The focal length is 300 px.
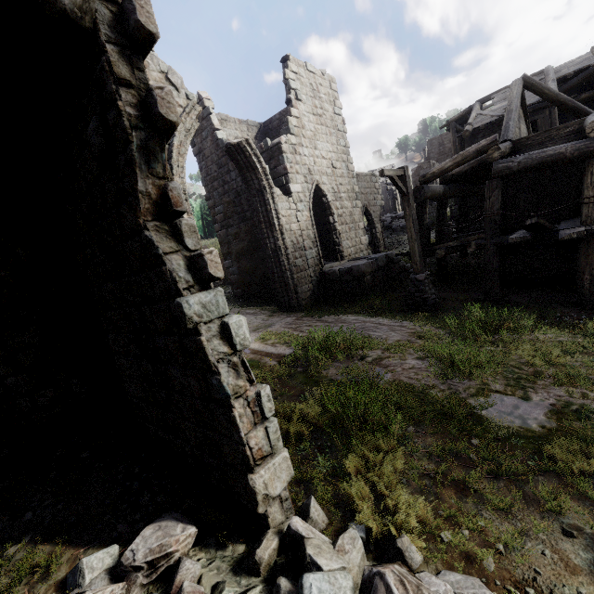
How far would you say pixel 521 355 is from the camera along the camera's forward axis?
616cm

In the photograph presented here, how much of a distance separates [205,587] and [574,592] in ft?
10.7

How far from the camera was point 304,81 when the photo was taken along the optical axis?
1416 centimetres

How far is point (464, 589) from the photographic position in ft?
8.23

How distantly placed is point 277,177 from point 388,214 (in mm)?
22788

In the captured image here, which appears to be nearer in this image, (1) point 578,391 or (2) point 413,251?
(1) point 578,391

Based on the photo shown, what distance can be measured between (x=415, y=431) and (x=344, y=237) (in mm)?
12234

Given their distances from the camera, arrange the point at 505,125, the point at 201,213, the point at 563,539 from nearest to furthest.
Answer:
the point at 563,539, the point at 505,125, the point at 201,213

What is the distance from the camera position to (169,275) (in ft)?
10.5

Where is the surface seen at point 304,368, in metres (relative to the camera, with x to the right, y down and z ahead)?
(0.19, 1.72, 7.20)

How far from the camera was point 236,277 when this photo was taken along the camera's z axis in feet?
54.5

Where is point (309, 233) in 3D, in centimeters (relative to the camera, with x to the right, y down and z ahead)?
(57, -288, 1346)

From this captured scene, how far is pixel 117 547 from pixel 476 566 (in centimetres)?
389

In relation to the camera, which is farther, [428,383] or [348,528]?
[428,383]

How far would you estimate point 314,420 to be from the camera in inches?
198

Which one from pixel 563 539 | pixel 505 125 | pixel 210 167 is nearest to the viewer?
pixel 563 539

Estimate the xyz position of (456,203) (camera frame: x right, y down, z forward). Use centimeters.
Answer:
(1433, -840, 2673)

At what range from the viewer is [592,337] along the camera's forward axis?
6.24 m

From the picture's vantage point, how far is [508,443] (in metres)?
4.19

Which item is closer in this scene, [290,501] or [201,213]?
[290,501]

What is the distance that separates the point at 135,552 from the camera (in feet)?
10.1

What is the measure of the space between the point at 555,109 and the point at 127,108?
85.7 feet

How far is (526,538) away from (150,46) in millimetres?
6350
